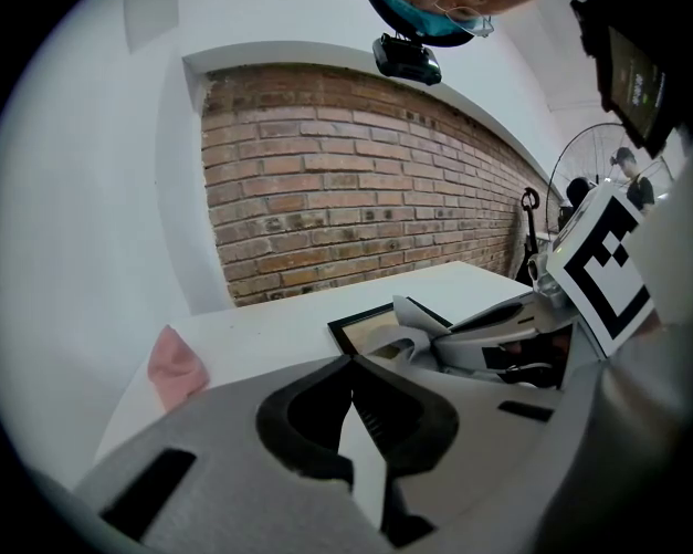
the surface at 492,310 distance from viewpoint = 12.6cm
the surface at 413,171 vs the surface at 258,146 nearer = the surface at 258,146
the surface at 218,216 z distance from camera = 40.3cm
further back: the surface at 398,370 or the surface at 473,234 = the surface at 473,234
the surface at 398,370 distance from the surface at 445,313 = 22.3cm
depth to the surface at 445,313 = 25.3cm
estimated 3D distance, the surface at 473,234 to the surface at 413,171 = 55.9cm
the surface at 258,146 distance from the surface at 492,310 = 62.4cm
